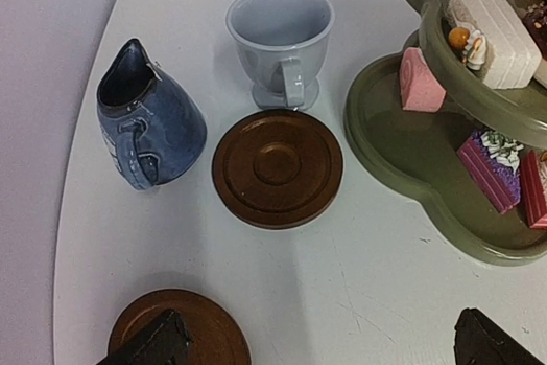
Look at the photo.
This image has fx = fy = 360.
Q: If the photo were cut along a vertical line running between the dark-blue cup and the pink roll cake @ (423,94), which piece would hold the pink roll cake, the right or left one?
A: right
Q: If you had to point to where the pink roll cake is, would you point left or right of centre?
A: right
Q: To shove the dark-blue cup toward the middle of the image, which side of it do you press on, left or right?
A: left
